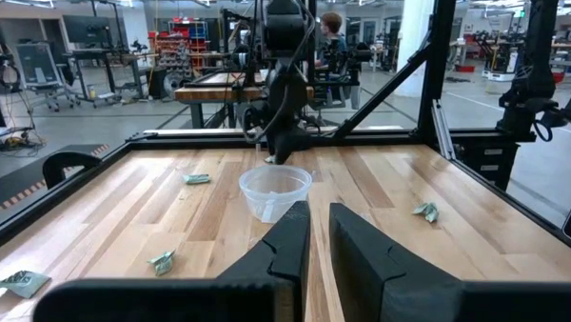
1. Check whether pixel (415, 175) lies at a greater depth than pixel (110, 67).
Nope.
2. Quick one: depth of pixel (70, 36)?
I'd say 409 cm.
3. Please report the distance between the lens and pixel (70, 171).
63 cm or so.
4. Which is farther from the spot the photo was taken from, pixel (304, 215) or pixel (169, 112)?
That's pixel (169, 112).
